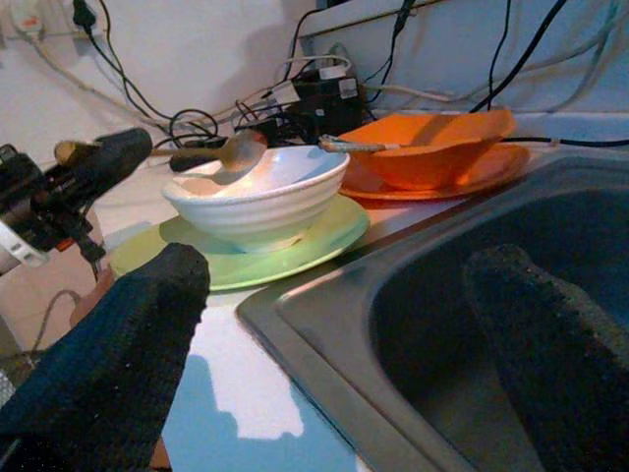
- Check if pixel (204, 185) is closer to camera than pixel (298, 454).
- No.
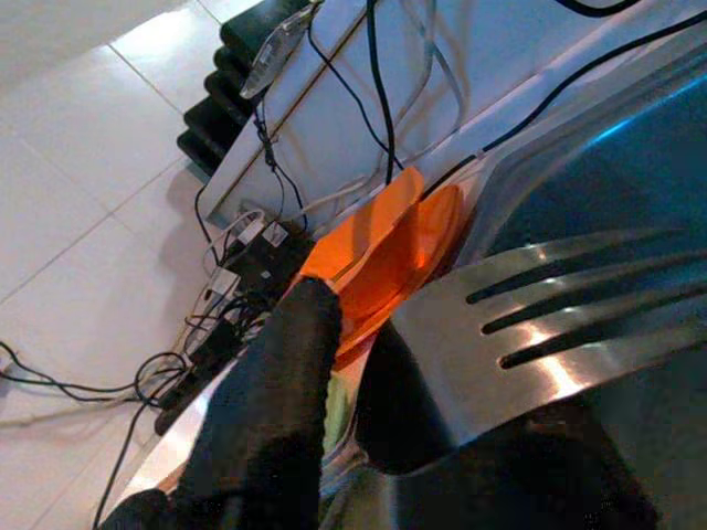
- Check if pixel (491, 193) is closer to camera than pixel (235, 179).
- Yes.
